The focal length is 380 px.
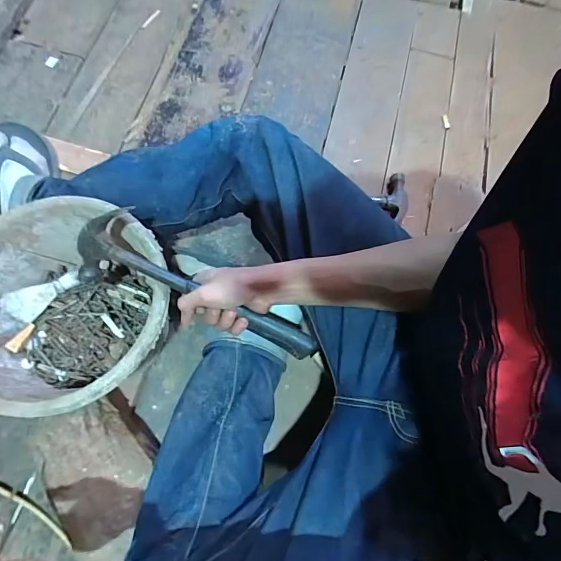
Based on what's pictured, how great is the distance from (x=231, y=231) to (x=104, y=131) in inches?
13.76

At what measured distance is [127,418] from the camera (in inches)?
24.64

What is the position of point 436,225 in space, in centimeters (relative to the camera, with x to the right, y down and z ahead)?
(30.8, -10.8, 76.0)

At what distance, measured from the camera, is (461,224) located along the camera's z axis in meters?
0.760

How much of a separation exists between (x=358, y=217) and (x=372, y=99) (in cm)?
49.9

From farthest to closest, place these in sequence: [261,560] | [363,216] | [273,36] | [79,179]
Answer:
[273,36], [79,179], [363,216], [261,560]

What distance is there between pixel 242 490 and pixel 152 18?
3.224ft

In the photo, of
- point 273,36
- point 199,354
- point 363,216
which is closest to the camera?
point 363,216

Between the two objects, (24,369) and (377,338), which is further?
(24,369)

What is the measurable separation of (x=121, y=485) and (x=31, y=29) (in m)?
0.981

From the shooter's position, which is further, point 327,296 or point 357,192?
point 357,192

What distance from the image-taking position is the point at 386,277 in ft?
1.476

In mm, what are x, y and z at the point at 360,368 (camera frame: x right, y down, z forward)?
(104, 114, 498)

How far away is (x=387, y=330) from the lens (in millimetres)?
497

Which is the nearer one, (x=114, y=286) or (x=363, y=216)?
(x=363, y=216)

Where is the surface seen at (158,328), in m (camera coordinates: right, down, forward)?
(-0.152, 0.060, 0.480)

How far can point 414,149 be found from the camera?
2.657 ft

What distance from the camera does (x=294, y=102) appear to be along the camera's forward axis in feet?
2.701

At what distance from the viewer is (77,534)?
515 mm

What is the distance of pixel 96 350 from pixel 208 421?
22.0 cm

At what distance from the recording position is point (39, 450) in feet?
1.769

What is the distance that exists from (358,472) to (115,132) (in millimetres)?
769

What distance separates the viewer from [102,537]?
0.509m
